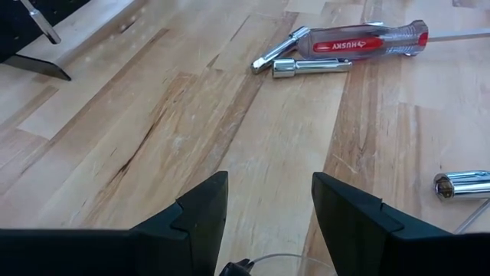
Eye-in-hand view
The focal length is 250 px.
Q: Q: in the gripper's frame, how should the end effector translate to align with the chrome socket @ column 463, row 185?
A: 11.5 cm right; 1.7 cm down
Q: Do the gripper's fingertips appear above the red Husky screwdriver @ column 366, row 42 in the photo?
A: no
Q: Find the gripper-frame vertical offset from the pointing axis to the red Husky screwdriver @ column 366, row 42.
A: 6.2 cm up
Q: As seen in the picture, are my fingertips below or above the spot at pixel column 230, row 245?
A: above
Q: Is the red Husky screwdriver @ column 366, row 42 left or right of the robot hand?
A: right
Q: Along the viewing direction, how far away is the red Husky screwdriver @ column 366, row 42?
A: 21.4 cm
